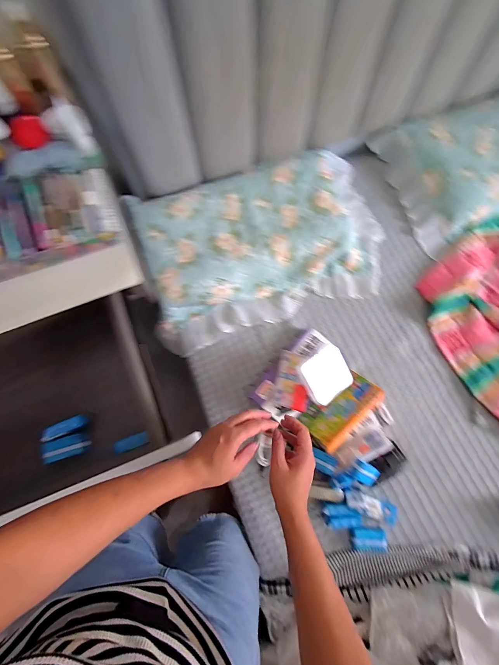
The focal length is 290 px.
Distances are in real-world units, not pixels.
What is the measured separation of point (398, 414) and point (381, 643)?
1.482 feet

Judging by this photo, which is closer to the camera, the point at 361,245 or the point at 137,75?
the point at 137,75

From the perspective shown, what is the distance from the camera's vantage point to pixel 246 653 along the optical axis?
17.06 inches

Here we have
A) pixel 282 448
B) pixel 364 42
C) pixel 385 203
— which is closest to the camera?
pixel 282 448

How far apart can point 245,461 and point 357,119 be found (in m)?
0.952

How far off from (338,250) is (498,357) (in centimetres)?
50.5

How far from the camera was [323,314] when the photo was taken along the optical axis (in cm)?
83.1

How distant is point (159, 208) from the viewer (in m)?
0.771

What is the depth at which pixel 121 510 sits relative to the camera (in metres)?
0.344

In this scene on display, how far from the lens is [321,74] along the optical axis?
26.95 inches

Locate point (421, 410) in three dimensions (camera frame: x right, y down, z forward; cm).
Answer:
(45.1, 20.6, 76.2)

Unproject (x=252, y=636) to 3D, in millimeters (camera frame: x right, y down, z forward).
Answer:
(4, 495, 473)

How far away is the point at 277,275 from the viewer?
785mm

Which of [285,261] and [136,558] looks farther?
[285,261]

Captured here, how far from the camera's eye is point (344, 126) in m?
0.831

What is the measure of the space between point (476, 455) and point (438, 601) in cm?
33.9

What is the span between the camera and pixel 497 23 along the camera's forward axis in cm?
72.9

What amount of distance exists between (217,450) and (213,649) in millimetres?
237

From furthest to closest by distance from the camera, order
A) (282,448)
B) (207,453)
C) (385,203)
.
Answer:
1. (385,203)
2. (282,448)
3. (207,453)

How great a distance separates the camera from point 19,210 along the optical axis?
50.8cm

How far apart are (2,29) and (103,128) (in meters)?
0.191

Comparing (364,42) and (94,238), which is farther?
(364,42)

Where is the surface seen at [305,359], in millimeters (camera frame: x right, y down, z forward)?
(139, 67, 725)
